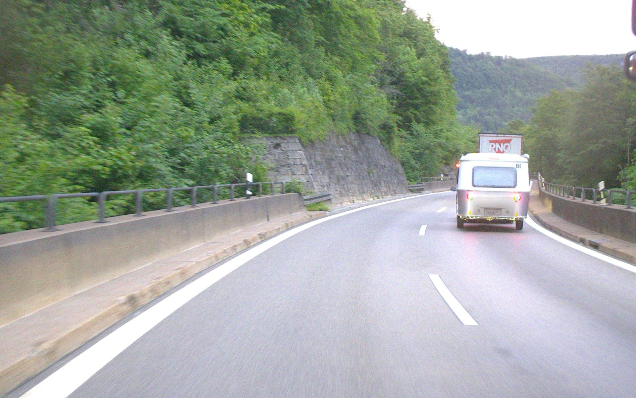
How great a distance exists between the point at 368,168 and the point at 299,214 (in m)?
25.6

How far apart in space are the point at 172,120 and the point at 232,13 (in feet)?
46.6

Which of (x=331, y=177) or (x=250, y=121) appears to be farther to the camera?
(x=331, y=177)

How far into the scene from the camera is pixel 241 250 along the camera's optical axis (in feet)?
70.0

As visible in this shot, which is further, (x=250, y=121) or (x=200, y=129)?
(x=250, y=121)

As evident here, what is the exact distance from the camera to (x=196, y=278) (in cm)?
1625

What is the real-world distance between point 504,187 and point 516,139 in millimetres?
34449

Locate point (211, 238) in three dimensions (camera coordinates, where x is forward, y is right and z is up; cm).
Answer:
(2201, -203, -84)

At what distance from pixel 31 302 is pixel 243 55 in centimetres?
3840

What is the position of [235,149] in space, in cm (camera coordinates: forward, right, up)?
(4279, -306, 169)

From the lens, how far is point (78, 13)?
41.8m

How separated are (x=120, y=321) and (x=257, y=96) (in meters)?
38.2

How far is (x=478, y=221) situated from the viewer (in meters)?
33.7

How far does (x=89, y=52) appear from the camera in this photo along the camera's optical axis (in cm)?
3628

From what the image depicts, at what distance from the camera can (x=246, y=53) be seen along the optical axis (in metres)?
48.2

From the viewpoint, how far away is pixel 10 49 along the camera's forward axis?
3513cm

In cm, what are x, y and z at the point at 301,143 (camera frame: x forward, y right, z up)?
(4673, -60, 209)

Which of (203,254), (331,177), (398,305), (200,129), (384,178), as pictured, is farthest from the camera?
(384,178)

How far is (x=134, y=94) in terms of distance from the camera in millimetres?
35317

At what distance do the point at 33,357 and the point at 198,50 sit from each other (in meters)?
39.4

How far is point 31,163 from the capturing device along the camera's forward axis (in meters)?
26.4

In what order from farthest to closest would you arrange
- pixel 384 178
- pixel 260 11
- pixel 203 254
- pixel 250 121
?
pixel 384 178, pixel 260 11, pixel 250 121, pixel 203 254

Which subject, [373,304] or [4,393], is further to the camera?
[373,304]
